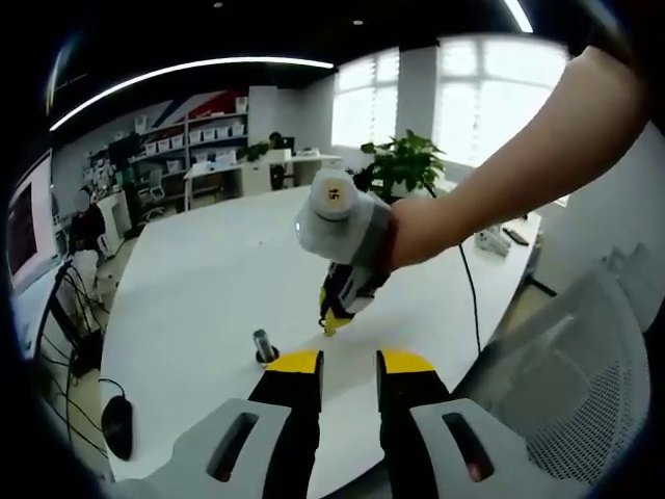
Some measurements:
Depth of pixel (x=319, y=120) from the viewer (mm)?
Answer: Somewhere near 4298 millimeters.
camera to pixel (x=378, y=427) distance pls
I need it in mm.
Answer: Maybe 204 millimeters.
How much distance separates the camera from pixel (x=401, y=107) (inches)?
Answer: The depth is 97.9 inches.
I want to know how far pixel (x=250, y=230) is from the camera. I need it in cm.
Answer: Around 68.1 centimeters.
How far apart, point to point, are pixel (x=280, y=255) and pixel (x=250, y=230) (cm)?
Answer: About 21.6 centimeters, straight-line.
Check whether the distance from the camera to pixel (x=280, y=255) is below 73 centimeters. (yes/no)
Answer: Yes.
